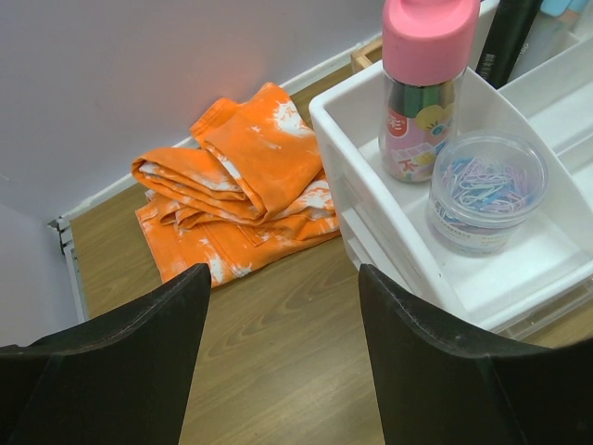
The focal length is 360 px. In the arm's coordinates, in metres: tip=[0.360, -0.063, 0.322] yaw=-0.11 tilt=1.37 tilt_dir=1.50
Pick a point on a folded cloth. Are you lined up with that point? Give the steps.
Folded cloth: pixel (236, 195)
Going straight down, the gripper lands at: (351, 366)
Offset right in the image ≈ -0.125 m
Offset up in the image ≈ 0.201 m
Image right, in the arm's axes = (cos(yaw), sin(yaw)) = (cos(-0.11), sin(-0.11)) = (0.994, -0.110)
Image up, in the arm's axes = (-sin(yaw), cos(yaw)) = (0.110, 0.994)
Move = offset right · image right + offset up · image up = -0.125 · (0.994, -0.110) + 0.201 · (0.110, 0.994) = (-0.102, 0.214) m
Target = tip + move = (0.360, -0.063) + (-0.102, 0.214) = (0.258, 0.151) m
Distance to move = √((-0.102)² + 0.214²) = 0.237 m
Lined up (within 0.02 m)? 0.237 ≥ 0.02, so no
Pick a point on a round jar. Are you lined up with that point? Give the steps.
Round jar: pixel (486, 190)
Going straight down, the gripper lands at: (351, 366)
Offset right in the image ≈ 0.104 m
Offset up in the image ≈ 0.061 m
Image right, in the arm's axes = (cos(yaw), sin(yaw)) = (cos(-0.11), sin(-0.11)) = (0.994, -0.110)
Image up, in the arm's axes = (-sin(yaw), cos(yaw)) = (0.110, 0.994)
Move = offset right · image right + offset up · image up = 0.104 · (0.994, -0.110) + 0.061 · (0.110, 0.994) = (0.110, 0.049) m
Target = tip + move = (0.360, -0.063) + (0.110, 0.049) = (0.470, -0.014) m
Distance to move = √(0.110² + 0.049²) = 0.120 m
Lined up (within 0.02 m)? 0.120 ≥ 0.02, so no
